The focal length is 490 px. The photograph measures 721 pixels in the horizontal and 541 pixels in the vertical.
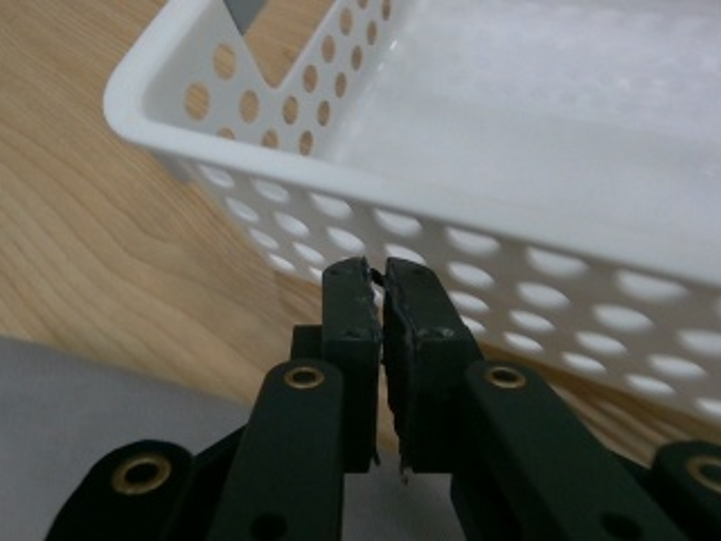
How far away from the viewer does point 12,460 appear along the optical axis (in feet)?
0.41

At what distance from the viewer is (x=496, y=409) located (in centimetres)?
6.3

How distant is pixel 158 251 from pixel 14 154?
10.5 centimetres

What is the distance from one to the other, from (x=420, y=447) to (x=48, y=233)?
17.9 centimetres

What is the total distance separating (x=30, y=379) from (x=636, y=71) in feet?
0.72

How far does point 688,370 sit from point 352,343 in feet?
0.21

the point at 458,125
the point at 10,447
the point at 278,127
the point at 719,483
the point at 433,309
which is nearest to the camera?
the point at 719,483

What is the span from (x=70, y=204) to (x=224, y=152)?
0.14 m

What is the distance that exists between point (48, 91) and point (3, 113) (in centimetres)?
2.5

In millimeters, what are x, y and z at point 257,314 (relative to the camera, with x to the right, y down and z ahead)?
(-33, 14, 156)

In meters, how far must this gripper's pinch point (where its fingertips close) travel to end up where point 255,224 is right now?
0.04

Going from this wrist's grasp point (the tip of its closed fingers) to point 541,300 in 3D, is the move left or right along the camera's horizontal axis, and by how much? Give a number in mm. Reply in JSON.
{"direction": "right", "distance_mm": 30}

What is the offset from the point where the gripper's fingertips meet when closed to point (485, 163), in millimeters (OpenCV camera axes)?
(39, -45, 56)

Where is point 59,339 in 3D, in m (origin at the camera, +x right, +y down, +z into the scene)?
(-0.105, 0.024, 0.164)

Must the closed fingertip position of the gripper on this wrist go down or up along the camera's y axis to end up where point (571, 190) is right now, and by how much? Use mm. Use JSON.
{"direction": "up", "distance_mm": 34}

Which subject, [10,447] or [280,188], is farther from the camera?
[10,447]

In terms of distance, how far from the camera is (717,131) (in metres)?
0.16

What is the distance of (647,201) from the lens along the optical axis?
0.15 metres

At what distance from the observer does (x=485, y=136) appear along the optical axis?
17.3 centimetres

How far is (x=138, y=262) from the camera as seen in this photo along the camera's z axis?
0.569 feet

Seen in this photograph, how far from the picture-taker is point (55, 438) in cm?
12.7

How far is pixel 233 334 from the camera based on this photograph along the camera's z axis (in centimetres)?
15.4

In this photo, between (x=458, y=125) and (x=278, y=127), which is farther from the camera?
(x=458, y=125)

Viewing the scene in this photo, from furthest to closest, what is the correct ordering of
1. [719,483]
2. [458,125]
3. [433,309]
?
[458,125], [433,309], [719,483]

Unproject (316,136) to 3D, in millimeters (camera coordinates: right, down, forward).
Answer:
(-16, -48, 176)

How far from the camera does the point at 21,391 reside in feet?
0.43

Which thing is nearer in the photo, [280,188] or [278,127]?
[280,188]
